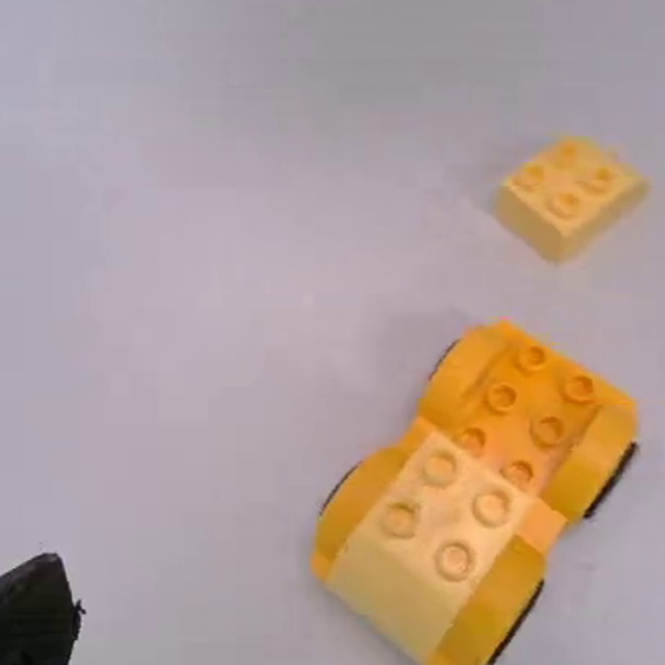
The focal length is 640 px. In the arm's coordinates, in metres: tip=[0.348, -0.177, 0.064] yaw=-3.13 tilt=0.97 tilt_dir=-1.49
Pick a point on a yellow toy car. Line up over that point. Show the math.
Yellow toy car: pixel (439, 508)
Where the gripper would land: (413, 629)
Error right in the picture ≈ 0.007 m
Error up in the picture ≈ 0.028 m
Picture right, in the arm's axes = (cos(yaw), sin(yaw)) = (cos(-3.13), sin(-3.13)) = (-1.000, -0.012)
Picture up, in the arm's axes = (-sin(yaw), cos(yaw)) = (0.012, -1.000)
Move = error right * picture right + error up * picture up = 0.007 * (-1.000, -0.012) + 0.028 * (0.012, -1.000) = (-0.007, -0.028) m
Goal = tip + move = (0.348, -0.177) + (-0.007, -0.028) = (0.341, -0.205) m
Distance to move = sqrt((-0.007)^2 + (-0.028)^2) = 0.029 m
Lined up to begin with (within 0.02 m)? 0.029 >= 0.02, so no
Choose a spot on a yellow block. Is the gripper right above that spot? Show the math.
Yellow block: pixel (570, 200)
Where the gripper would land: (413, 629)
Error right in the picture ≈ 0.058 m
Error up in the picture ≈ 0.136 m
Picture right, in the arm's axes = (cos(yaw), sin(yaw)) = (cos(-3.13), sin(-3.13)) = (-1.000, -0.012)
Picture up, in the arm's axes = (-sin(yaw), cos(yaw)) = (0.012, -1.000)
Move = error right * picture right + error up * picture up = 0.058 * (-1.000, -0.012) + 0.136 * (0.012, -1.000) = (-0.056, -0.137) m
Goal = tip + move = (0.348, -0.177) + (-0.056, -0.137) = (0.292, -0.314) m
Distance to move = sqrt((-0.056)^2 + (-0.137)^2) = 0.148 m
Lined up (within 0.02 m)? 0.148 >= 0.02, so no
